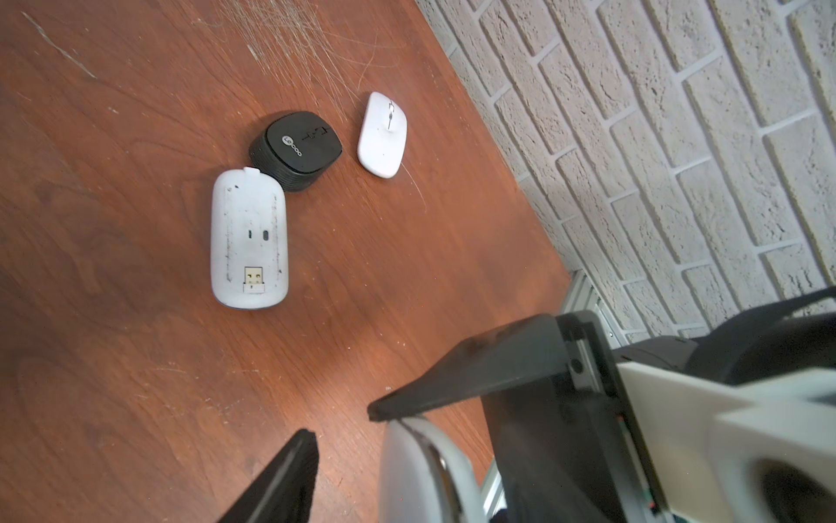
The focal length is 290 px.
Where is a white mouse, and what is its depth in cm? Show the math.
Pixel: (381, 144)
Edge pixels: (361, 130), (405, 141)
Apparent size = sqrt((405 - 361)^2 + (141 - 130)^2) = 45 px
Real size: about 5.8 cm
Depth = focal length * real size / apparent size = 290 * 5.8 / 45 = 37.4 cm
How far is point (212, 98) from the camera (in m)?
0.27
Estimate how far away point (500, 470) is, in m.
0.10
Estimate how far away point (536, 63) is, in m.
0.49
